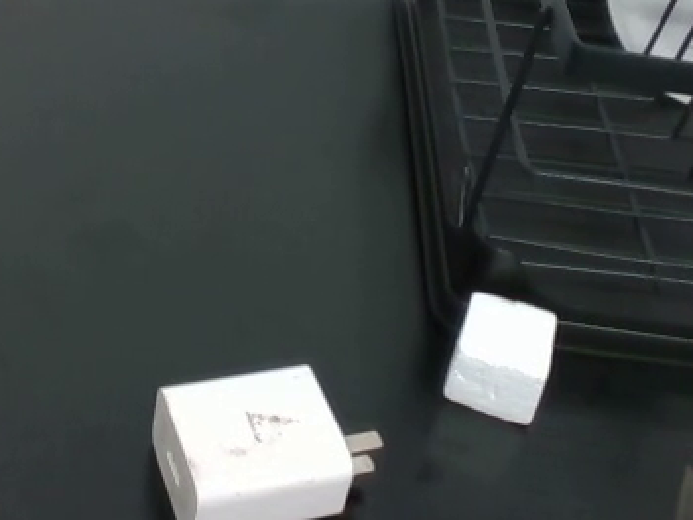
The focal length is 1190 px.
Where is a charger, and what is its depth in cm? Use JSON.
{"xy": [252, 452], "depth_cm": 37.8}
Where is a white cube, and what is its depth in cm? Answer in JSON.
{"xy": [503, 357], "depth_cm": 42.3}
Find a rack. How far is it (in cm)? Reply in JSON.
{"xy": [603, 182], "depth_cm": 50.4}
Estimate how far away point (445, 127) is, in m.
0.549
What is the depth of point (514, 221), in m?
0.509
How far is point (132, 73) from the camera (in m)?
0.587
